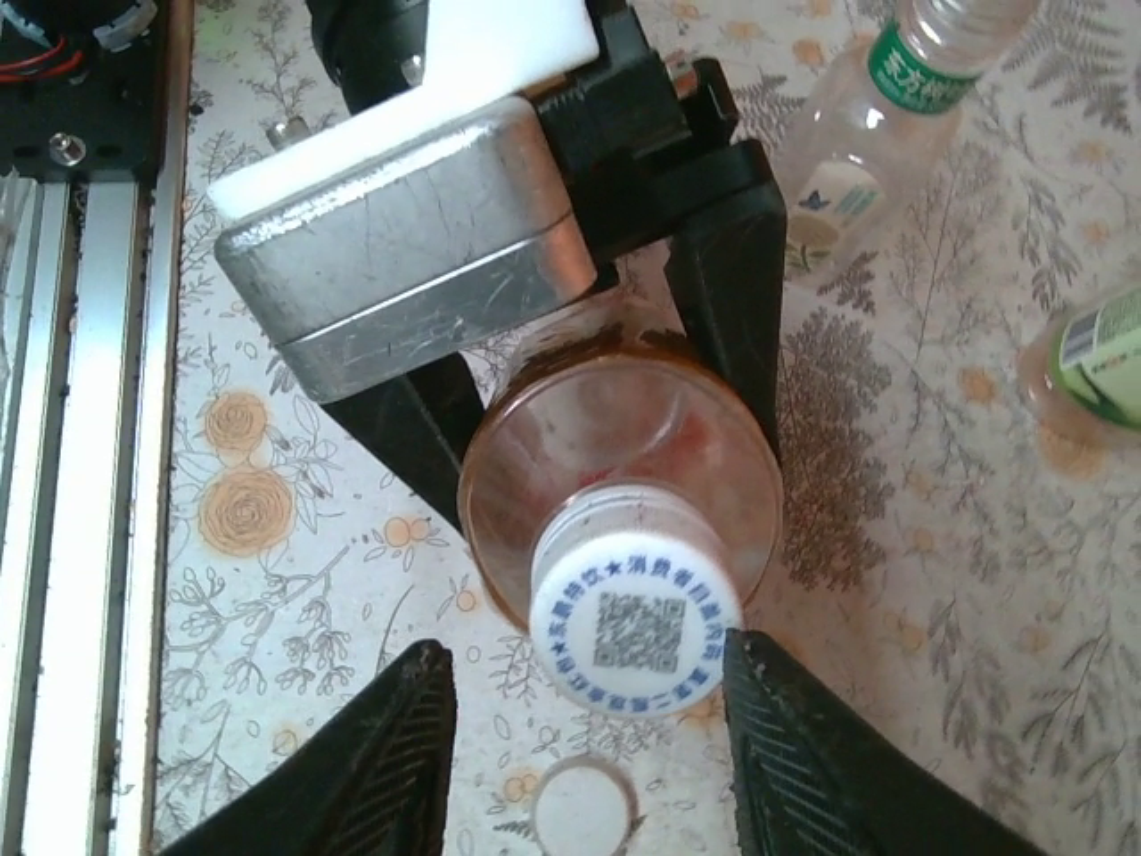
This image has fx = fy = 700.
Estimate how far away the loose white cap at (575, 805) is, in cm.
28.7
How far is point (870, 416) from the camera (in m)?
0.348
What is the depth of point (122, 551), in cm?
28.6
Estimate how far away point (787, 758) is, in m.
0.067
